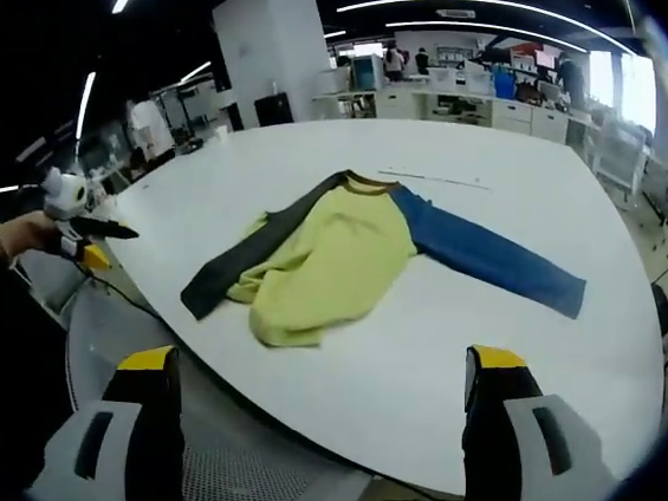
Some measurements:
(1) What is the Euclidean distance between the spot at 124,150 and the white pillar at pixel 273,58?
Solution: roughly 434.0 cm
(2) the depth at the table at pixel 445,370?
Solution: roughly 23.4 cm
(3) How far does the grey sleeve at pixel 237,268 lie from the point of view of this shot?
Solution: roughly 39.6 cm
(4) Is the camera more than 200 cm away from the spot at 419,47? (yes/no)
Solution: yes
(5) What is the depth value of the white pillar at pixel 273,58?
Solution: roughly 221.2 cm
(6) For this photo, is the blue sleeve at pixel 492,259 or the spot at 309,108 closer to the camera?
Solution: the blue sleeve at pixel 492,259
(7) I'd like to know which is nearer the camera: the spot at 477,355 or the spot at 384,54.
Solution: the spot at 477,355
